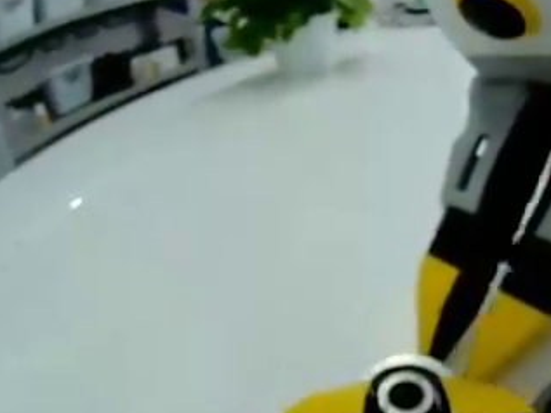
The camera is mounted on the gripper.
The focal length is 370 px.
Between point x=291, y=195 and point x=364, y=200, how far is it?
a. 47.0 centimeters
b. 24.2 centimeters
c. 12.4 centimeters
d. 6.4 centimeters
d
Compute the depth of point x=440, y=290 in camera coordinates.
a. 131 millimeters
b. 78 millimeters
a
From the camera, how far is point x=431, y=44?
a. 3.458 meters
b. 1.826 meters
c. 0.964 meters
c
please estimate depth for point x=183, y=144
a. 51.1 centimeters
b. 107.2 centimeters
a
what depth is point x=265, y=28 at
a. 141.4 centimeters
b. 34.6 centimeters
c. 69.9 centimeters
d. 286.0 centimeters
c
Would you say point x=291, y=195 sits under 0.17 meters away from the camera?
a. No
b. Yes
a
